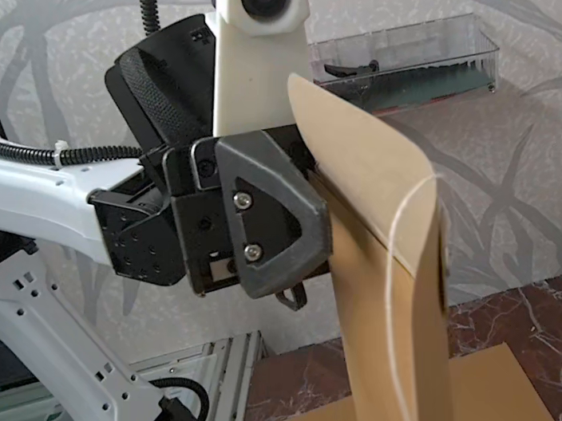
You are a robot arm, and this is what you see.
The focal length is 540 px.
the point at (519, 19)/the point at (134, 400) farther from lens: point at (519, 19)
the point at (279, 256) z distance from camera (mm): 221
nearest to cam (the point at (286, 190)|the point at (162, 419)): point at (286, 190)
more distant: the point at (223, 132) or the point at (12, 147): point at (12, 147)
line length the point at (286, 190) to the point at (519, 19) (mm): 643
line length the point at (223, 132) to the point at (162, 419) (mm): 421
